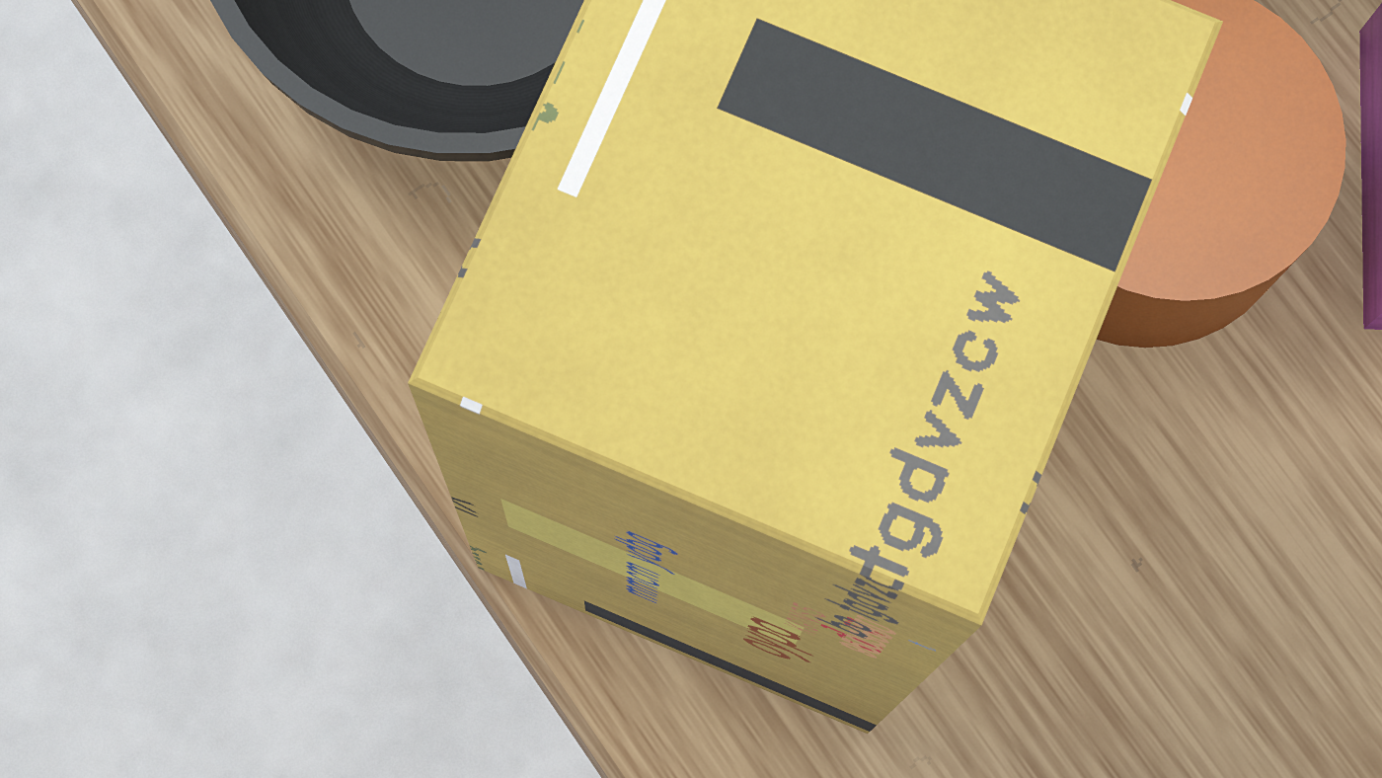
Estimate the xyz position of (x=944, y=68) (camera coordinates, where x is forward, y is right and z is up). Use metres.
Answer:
(0.267, 0.026, 0.033)

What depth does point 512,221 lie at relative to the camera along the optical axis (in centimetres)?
26.2

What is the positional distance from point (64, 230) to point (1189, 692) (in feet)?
2.938

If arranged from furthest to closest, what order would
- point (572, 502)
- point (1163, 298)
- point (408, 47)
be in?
point (408, 47), point (1163, 298), point (572, 502)

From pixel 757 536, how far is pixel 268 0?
0.524ft

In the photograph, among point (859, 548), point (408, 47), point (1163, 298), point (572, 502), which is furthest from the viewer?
point (408, 47)

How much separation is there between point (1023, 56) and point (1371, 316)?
141 mm

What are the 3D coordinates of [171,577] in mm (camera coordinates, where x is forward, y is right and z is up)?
(1155, -234, -85)

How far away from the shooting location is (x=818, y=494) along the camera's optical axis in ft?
0.842

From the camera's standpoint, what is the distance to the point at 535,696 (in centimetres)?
114.8

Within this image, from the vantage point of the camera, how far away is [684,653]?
0.375 meters

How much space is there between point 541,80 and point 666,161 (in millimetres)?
132

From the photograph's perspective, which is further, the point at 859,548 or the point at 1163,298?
the point at 1163,298

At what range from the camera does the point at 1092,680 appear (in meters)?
0.380

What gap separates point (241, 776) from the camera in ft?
3.730

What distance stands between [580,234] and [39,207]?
0.976 meters

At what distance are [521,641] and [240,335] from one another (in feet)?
2.701

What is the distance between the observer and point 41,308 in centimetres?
118.1

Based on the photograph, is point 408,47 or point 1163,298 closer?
point 1163,298

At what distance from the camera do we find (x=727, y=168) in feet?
0.865

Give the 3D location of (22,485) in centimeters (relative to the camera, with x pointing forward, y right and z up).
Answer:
(116.3, -30.3, -4.4)

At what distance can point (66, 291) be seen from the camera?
1.183 m

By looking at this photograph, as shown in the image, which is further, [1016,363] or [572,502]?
[572,502]
